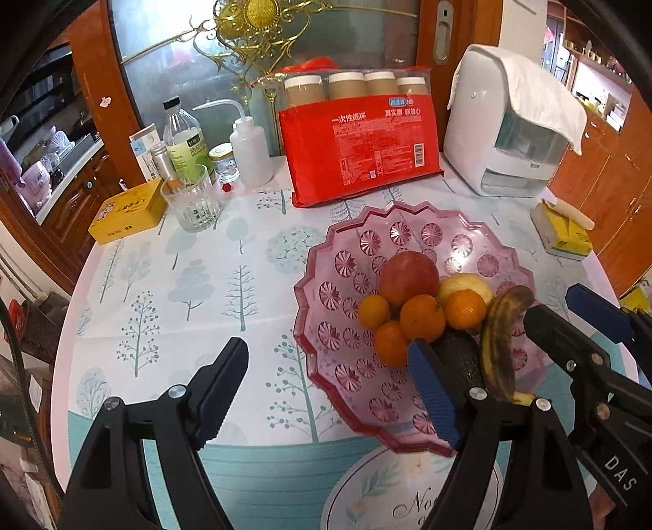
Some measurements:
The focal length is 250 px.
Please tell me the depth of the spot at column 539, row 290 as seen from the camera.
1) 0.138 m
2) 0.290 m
2) 0.290 m
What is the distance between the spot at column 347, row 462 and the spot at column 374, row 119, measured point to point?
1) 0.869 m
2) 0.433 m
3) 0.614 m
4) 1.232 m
2) 0.433 m
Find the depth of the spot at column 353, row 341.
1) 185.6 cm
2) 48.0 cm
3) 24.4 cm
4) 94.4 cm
3) 24.4 cm
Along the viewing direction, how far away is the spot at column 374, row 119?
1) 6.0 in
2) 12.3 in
2) 12.3 in
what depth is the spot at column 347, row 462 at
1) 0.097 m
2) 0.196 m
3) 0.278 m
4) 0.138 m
2) 0.196 m
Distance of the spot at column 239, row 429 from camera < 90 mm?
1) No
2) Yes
1) No
